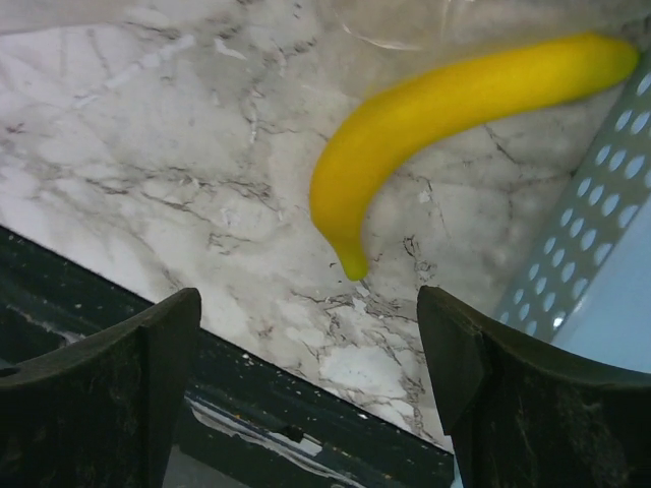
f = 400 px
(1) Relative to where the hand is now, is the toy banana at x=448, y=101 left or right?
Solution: right
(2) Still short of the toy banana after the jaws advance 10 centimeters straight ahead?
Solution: Nope
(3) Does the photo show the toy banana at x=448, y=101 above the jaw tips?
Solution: Yep
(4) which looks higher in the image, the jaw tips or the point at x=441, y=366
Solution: The jaw tips
